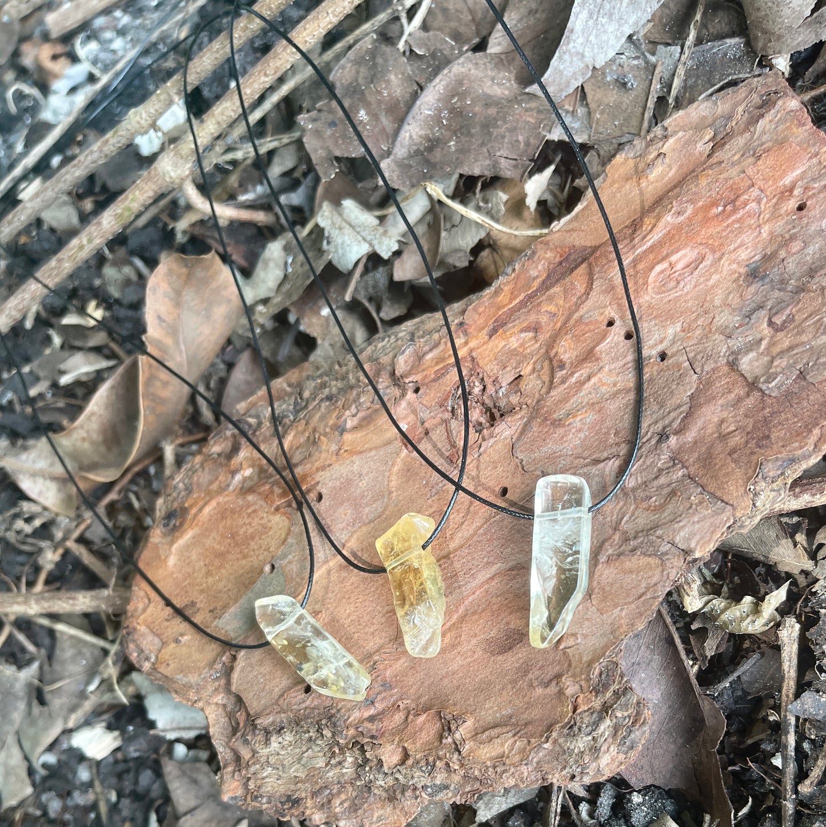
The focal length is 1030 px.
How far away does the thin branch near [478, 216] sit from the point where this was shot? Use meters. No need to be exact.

That's 0.25 m.

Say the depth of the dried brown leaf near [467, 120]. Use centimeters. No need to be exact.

Approximately 25 cm.

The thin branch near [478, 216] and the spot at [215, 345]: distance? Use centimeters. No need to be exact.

That's roughly 8 cm.

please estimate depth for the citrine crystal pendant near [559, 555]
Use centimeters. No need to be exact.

Looks like 22 cm.

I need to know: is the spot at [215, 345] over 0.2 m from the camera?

Yep.

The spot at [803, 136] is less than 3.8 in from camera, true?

Nope.

